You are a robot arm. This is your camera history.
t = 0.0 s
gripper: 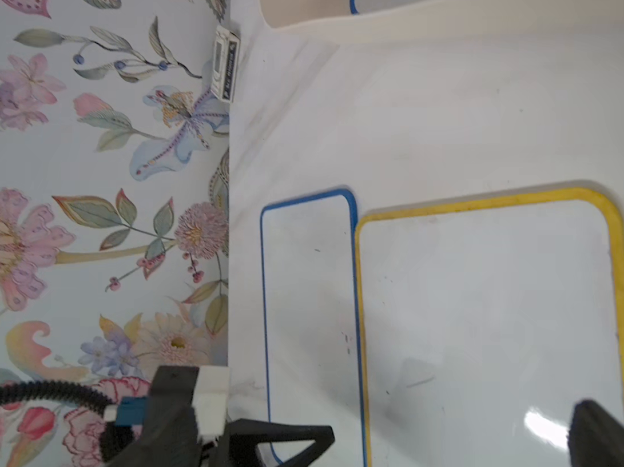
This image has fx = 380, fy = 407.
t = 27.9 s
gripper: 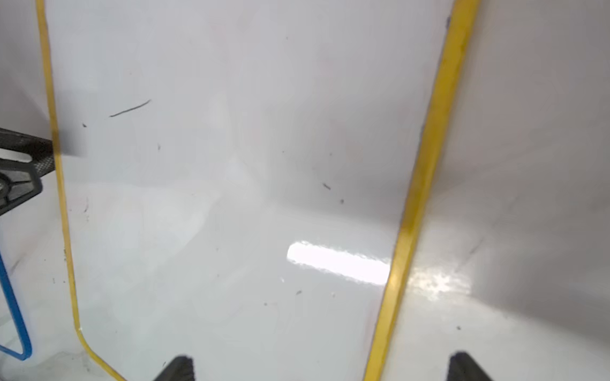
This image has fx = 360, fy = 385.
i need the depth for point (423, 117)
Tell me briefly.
Point (423, 117) has a depth from the camera of 4.0 in.
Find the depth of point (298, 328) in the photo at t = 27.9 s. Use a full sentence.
Measured from the camera, point (298, 328) in the photo at t = 27.9 s is 6.0 in away.
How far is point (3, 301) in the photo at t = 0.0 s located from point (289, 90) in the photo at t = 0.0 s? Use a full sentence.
The distance of point (3, 301) in the photo at t = 0.0 s from point (289, 90) in the photo at t = 0.0 s is about 18.2 in.
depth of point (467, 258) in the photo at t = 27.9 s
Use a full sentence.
Point (467, 258) in the photo at t = 27.9 s appears at a camera distance of 4.3 in.
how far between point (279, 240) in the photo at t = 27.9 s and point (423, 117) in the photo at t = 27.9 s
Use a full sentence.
distance from point (279, 240) in the photo at t = 27.9 s to point (423, 117) in the photo at t = 27.9 s is roughly 2.8 in
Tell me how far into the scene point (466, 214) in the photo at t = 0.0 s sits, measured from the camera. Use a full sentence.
Relative to the camera, point (466, 214) in the photo at t = 0.0 s sits at a depth of 9.9 in.
